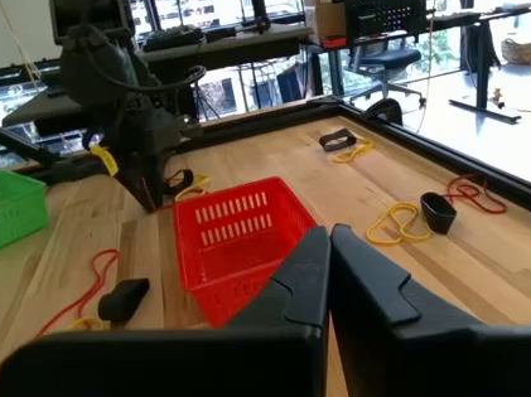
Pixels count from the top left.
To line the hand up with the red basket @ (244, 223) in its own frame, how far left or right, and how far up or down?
64mm to the left and 145mm down
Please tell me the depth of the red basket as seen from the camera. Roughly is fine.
435mm
